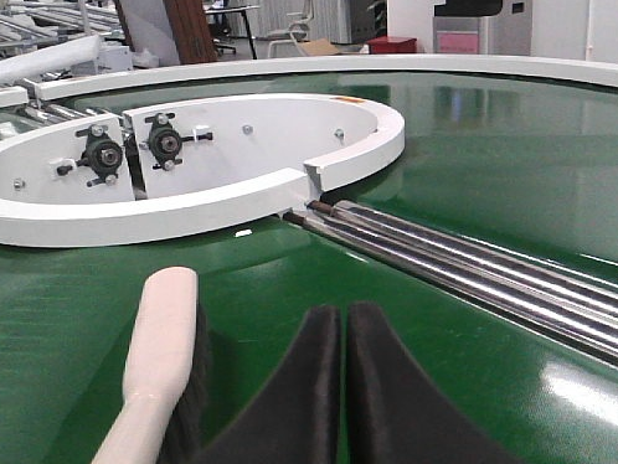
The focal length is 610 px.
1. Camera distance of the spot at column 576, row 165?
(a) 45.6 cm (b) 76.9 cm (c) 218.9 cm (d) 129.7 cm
b
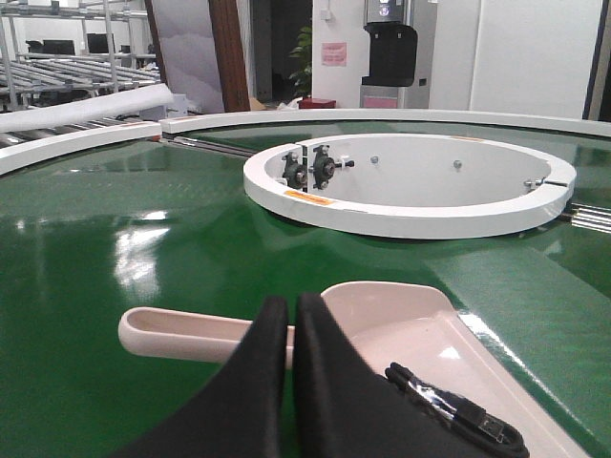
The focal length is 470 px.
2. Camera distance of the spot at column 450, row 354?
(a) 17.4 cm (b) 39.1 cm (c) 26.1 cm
b
